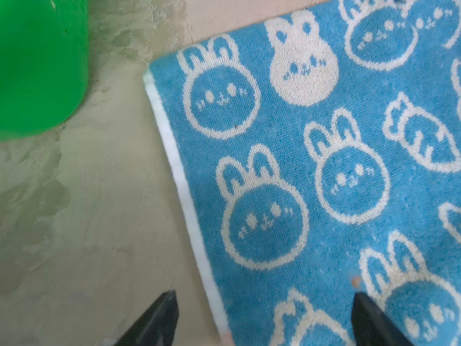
Input: Which direction, right or left, takes the gripper farther from the blue rabbit towel at [378, 166]?
Output: left
Input: Moving 3 cm along the pointing direction, do the gripper's fingertips undershoot the blue rabbit towel at [378, 166]?
Output: yes
